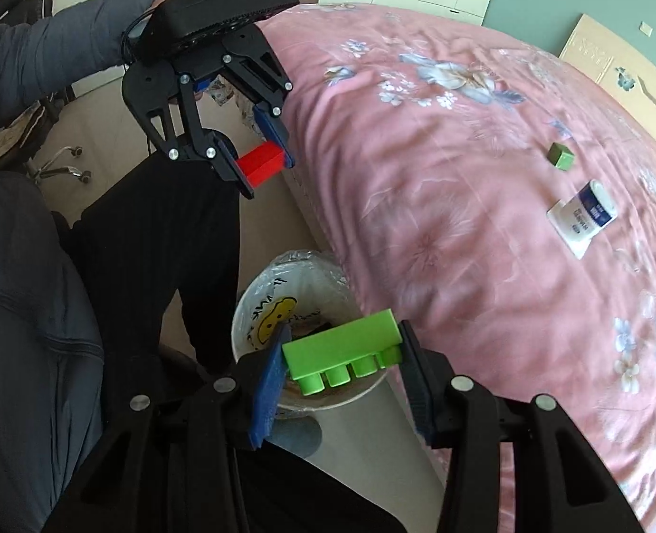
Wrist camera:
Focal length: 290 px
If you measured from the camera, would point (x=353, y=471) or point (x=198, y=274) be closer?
Point (x=198, y=274) is nearer the lens.
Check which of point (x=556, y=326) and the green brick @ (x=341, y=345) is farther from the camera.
Point (x=556, y=326), it's more distant.
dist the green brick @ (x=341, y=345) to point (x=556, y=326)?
I'd say 195mm.
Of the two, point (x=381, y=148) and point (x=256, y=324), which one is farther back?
Looks like point (x=256, y=324).
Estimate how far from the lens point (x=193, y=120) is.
I'd say 172mm.
